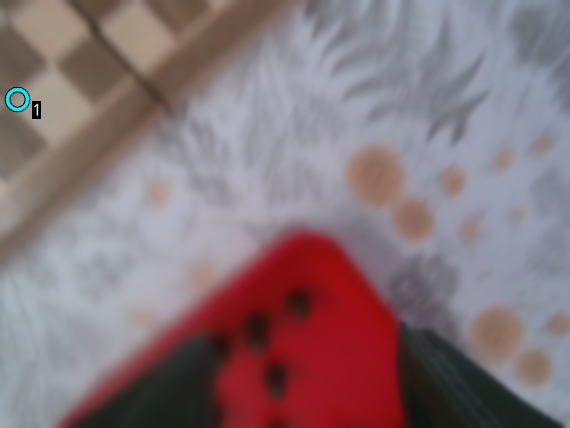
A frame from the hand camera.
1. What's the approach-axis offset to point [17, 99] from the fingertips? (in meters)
approx. 0.131 m
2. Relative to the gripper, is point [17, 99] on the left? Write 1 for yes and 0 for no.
1
